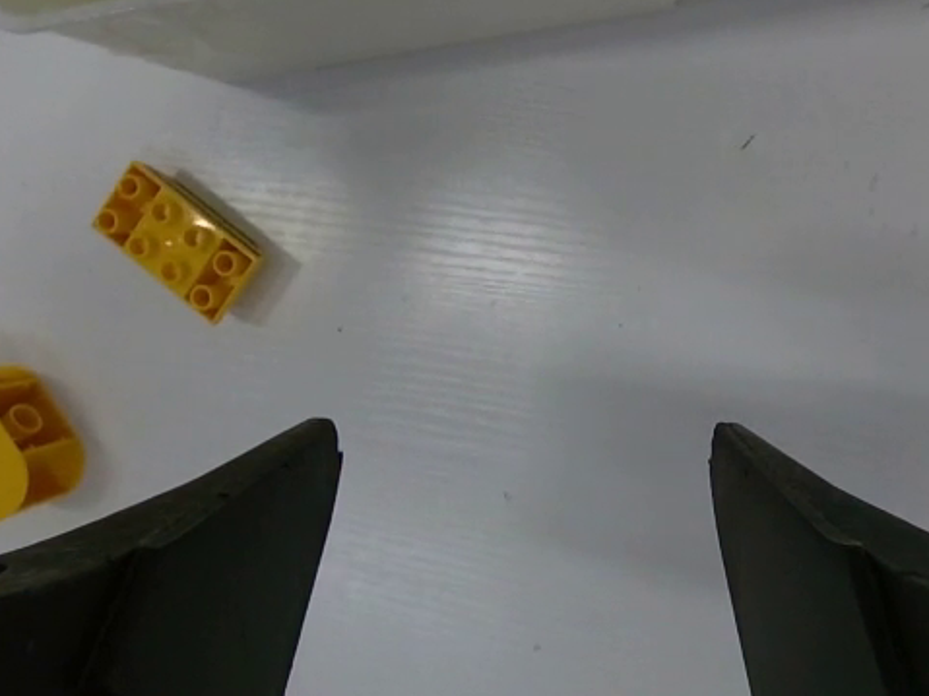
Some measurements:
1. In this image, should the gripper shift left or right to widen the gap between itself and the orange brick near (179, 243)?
right
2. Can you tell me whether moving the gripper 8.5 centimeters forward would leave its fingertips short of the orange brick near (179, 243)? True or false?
true
